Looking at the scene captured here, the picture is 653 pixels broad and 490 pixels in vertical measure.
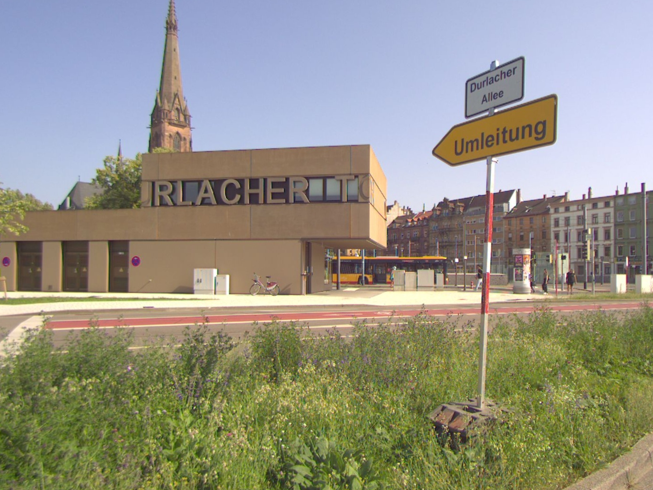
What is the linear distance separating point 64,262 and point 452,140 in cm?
2879

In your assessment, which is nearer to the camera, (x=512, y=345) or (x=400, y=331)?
(x=400, y=331)

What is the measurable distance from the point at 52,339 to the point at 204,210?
57.2 ft

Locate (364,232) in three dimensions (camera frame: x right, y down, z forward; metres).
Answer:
(1.97, -0.60, 23.79)

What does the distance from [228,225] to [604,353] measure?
2095 centimetres

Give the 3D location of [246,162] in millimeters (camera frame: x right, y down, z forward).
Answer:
(-4245, -4241, 25362)

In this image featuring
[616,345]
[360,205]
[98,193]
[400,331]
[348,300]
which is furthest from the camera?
[98,193]

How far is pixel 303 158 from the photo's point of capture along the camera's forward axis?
81.0ft

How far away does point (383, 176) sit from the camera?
32.2 meters

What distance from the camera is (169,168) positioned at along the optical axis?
26.4 m

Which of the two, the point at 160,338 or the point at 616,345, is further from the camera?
the point at 160,338

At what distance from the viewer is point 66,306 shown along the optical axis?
15.3m

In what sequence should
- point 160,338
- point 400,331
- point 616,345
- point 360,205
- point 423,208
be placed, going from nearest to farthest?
point 423,208 → point 400,331 → point 616,345 → point 160,338 → point 360,205

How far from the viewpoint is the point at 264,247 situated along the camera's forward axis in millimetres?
24969

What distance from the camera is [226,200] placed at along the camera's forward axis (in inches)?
1007

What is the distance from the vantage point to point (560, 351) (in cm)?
649

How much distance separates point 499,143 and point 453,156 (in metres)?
0.50

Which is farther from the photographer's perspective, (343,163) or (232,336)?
(343,163)

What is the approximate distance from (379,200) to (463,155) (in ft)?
86.0

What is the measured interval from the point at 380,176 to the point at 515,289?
11020mm

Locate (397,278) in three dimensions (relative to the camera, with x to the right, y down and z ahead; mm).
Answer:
(4948, 2246, 32014)

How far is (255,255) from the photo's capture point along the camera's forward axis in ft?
82.1

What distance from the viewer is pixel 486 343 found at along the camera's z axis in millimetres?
7401
